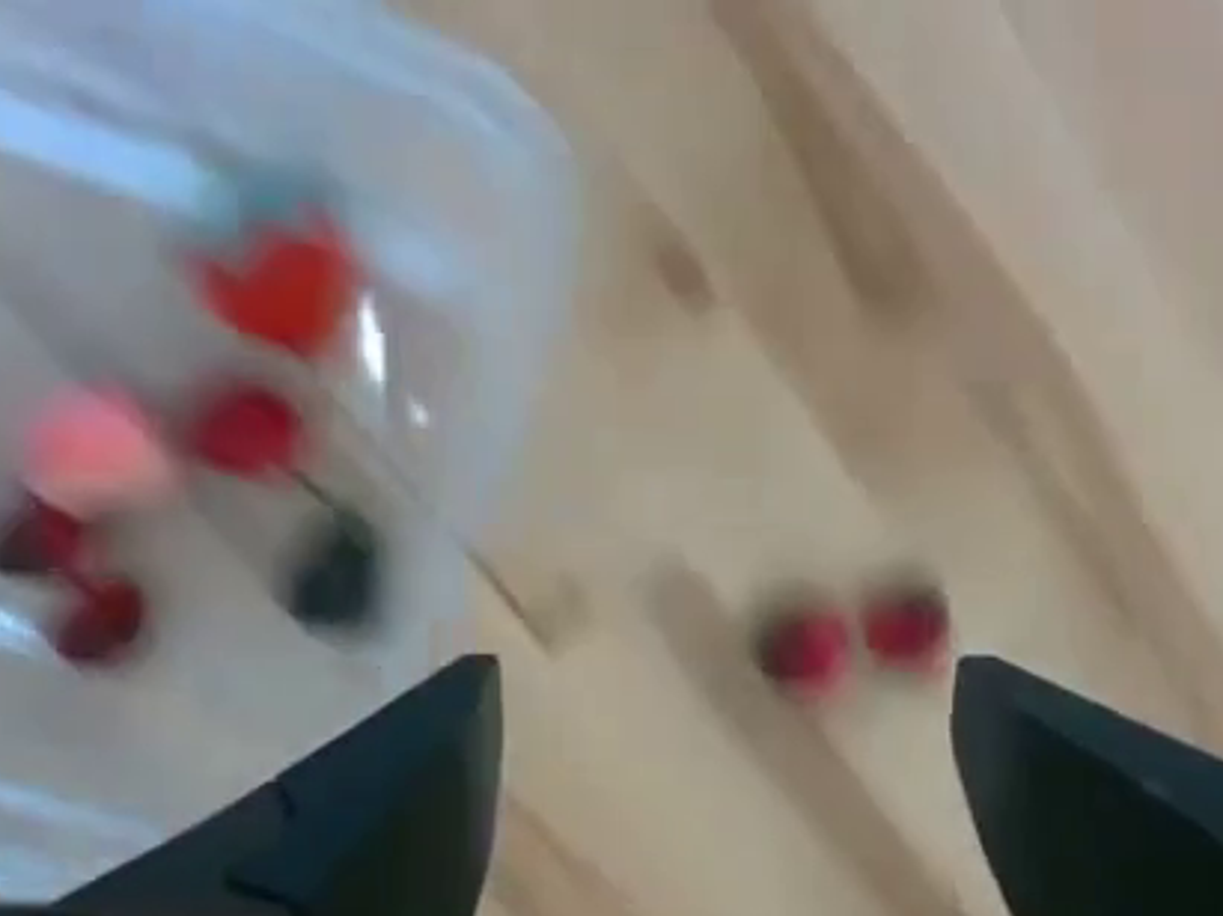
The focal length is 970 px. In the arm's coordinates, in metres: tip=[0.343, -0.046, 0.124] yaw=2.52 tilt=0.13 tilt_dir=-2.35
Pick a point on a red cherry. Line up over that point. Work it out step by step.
Red cherry: at (245, 429)
Spot straight below the gripper: (696, 485)
Error right in the image ~ -0.107 m
Error up in the image ~ 0.015 m
Image right, in the arm's axes = (cos(yaw), sin(yaw)) = (cos(2.52), sin(2.52)) = (-0.813, 0.582)
Image up, in the arm's axes = (-sin(yaw), cos(yaw)) = (-0.582, -0.813)
Move = error right * image right + error up * image up = -0.107 * (-0.813, 0.582) + 0.015 * (-0.582, -0.813) = (0.078, -0.074) m
New position = tip + move = (0.343, -0.046) + (0.078, -0.074) = (0.421, -0.120) m
Length of the move = sqrt(0.078**2 + (-0.074)**2) = 0.108 m
Lined up to begin with (within 0.02 m)? 0.108 >= 0.02, so no
